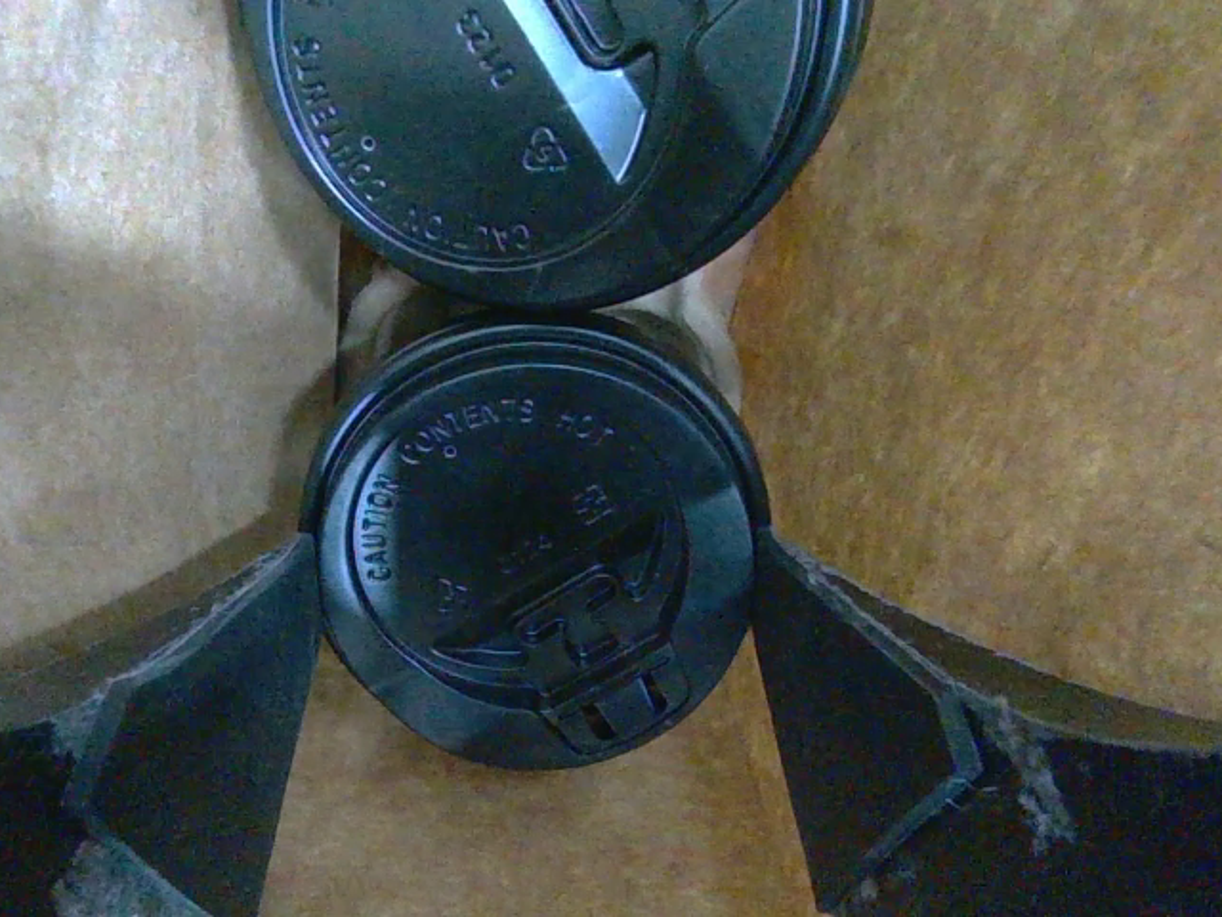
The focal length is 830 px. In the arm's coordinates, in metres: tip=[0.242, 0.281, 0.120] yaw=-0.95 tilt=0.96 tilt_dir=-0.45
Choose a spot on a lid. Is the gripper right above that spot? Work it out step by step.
Lid: at (539, 501)
Where the gripper would land: (535, 554)
Error right in the picture ≈ -0.007 m
Error up in the picture ≈ 0.016 m
Picture right, in the arm's axes = (cos(yaw), sin(yaw)) = (cos(-0.95), sin(-0.95)) = (0.582, -0.813)
Picture up, in the arm's axes = (-sin(yaw), cos(yaw)) = (0.813, 0.582)
Move = error right · picture right + error up · picture up = -0.007 · (0.582, -0.813) + 0.016 · (0.813, 0.582) = (0.009, 0.015) m
Target = tip + move = (0.242, 0.281) + (0.009, 0.015) = (0.251, 0.296) m
Length of the move = √(0.009² + 0.015²) = 0.017 m
Lined up (within 0.02 m)? 0.017 < 0.02, so yes
